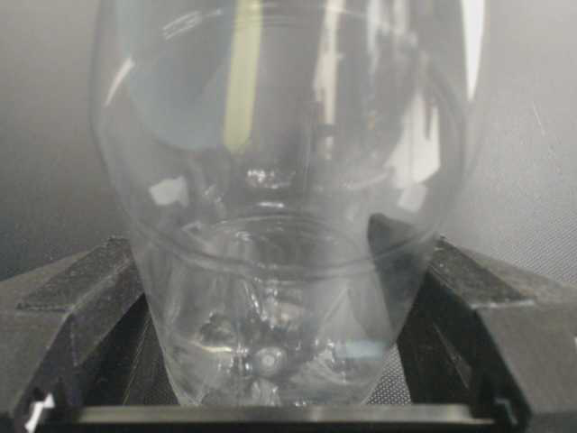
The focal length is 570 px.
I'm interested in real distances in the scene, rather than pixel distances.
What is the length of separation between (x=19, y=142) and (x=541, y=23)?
192mm

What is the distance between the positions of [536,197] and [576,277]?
2.8 centimetres

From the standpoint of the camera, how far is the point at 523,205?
0.573 feet

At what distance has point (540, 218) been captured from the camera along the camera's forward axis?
172 mm

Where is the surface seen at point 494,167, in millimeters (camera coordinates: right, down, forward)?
(69, -15, 183)

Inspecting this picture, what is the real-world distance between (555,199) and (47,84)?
16.8 centimetres

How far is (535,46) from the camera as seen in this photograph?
211mm

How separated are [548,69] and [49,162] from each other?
173mm

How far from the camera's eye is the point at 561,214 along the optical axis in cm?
17.2

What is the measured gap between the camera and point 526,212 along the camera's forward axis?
6.82 inches

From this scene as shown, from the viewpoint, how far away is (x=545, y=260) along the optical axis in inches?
6.45

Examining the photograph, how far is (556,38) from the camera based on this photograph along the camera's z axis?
21.3 centimetres

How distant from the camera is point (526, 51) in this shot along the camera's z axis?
21.0 centimetres

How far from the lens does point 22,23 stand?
20.5cm

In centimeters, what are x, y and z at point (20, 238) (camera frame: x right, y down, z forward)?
(-7.1, 0.7, 15.9)

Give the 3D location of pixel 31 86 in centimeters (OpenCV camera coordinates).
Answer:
(-8.2, -4.2, 18.9)

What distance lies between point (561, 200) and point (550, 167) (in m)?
0.013
